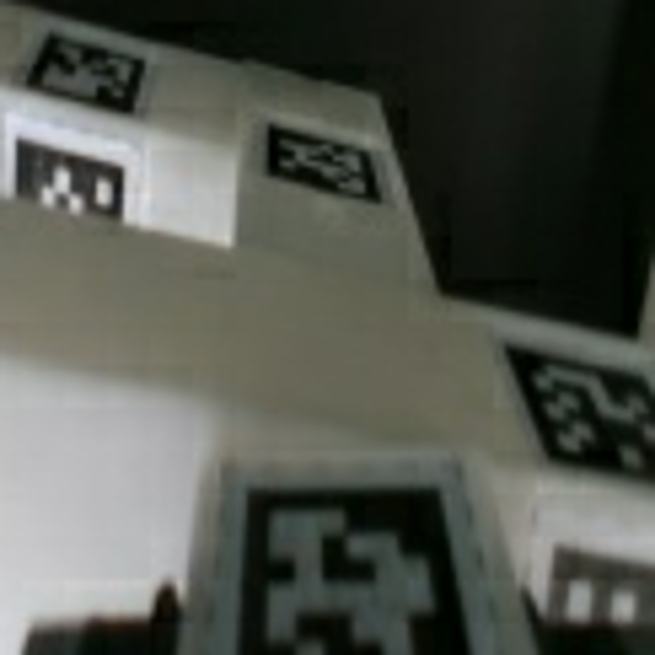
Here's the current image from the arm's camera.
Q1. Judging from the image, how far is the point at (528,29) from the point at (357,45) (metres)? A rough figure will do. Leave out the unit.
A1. 0.04

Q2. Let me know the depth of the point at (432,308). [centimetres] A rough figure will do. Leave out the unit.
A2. 12

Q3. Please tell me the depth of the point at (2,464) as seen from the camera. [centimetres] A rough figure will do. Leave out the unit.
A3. 9

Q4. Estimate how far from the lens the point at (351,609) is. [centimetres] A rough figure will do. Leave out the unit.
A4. 7

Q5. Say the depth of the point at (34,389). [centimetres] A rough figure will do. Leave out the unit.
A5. 9

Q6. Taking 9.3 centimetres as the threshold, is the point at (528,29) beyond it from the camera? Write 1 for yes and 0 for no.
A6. 1

